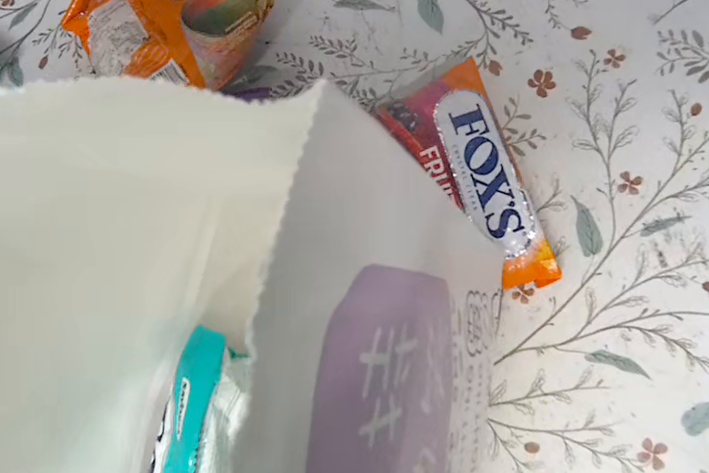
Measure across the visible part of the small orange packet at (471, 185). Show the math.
True size ~ 12.4 cm
Opposite edges: (423, 85), (521, 286)
Size in pixels = sqrt((521 - 423)**2 + (286 - 85)**2) = 224 px
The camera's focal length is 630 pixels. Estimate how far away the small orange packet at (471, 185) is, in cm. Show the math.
Depth = focal length * true size / size in pixels = 630 * 12.4 / 224 = 34.9 cm
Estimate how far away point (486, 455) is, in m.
0.351
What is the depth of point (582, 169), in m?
0.380
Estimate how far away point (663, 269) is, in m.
0.357
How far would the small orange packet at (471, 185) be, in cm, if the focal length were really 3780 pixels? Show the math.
Depth = focal length * true size / size in pixels = 3780 * 12.4 / 224 = 209.2 cm
